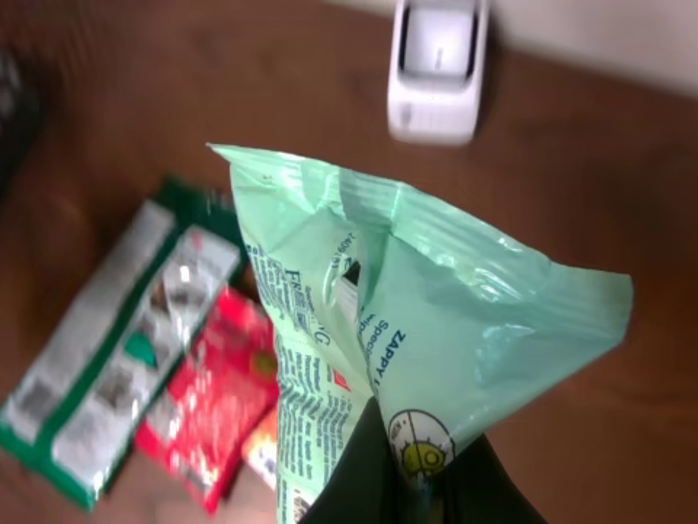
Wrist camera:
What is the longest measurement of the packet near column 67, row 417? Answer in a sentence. Measured along its longest side, the packet near column 67, row 417 is about 0.291m.
